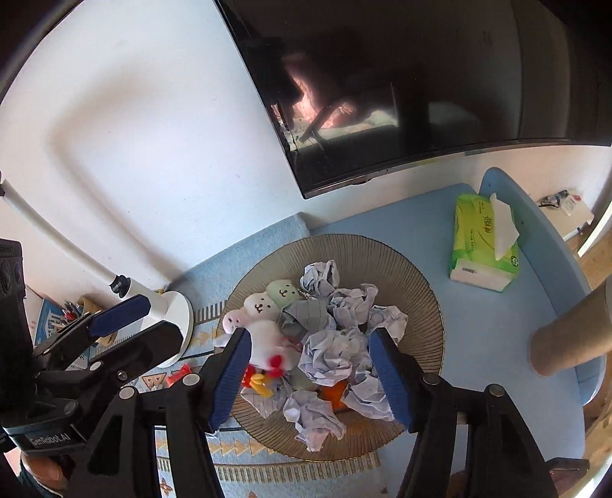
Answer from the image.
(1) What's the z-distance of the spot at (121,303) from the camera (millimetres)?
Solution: It's 140 millimetres away.
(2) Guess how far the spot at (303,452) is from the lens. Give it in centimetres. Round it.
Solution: 19 centimetres or so.
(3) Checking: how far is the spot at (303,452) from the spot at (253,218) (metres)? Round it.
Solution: Approximately 0.34 metres.
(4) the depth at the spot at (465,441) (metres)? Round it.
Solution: The camera is 0.19 metres from the spot at (465,441).
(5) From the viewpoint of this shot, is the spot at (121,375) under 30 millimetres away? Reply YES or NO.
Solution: NO.
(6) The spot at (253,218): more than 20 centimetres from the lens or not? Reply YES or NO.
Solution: YES.
